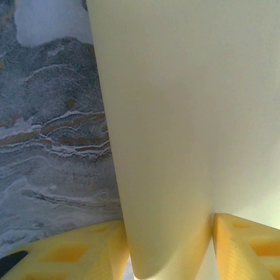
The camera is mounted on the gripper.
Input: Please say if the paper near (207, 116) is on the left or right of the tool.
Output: right
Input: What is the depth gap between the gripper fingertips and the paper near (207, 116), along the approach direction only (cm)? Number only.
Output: 0.8
